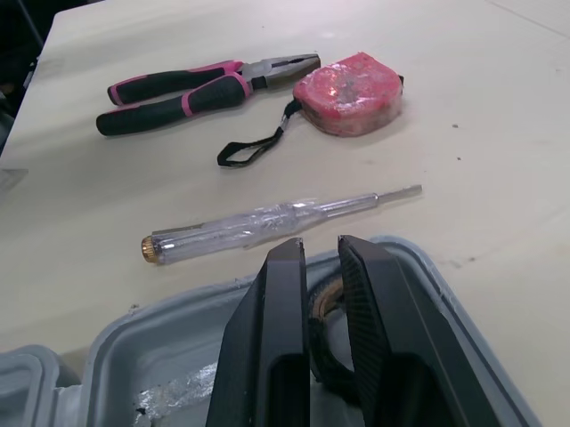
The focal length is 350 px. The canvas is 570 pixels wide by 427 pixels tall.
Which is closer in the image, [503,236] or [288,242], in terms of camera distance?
[288,242]

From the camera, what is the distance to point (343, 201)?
0.170 meters

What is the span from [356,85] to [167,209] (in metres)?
0.132

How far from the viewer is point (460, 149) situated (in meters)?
0.190

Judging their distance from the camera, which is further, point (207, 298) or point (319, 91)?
point (319, 91)

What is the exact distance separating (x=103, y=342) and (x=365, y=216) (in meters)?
0.120

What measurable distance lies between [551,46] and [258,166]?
225 millimetres

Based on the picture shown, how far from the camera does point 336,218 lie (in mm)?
169

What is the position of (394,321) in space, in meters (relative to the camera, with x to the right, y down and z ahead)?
(0.020, 0.019, 0.063)

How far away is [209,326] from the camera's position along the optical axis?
12.7 centimetres

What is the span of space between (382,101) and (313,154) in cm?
4.9

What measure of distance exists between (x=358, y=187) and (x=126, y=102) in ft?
0.614

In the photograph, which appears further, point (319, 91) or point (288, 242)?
point (319, 91)

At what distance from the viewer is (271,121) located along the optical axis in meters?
0.232

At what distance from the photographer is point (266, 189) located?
7.54 inches

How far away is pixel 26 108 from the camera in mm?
306

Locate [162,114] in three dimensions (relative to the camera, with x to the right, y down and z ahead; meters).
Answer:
(-0.083, -0.068, 0.233)

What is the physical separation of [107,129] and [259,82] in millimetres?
109

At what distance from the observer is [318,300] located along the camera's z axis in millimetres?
120

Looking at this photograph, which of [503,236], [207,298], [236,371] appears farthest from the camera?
[503,236]

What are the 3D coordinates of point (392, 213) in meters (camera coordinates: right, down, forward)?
(0.051, -0.001, 0.168)

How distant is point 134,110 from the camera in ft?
0.766

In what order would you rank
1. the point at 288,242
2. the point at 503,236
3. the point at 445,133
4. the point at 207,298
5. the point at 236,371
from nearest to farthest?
the point at 236,371, the point at 288,242, the point at 207,298, the point at 503,236, the point at 445,133
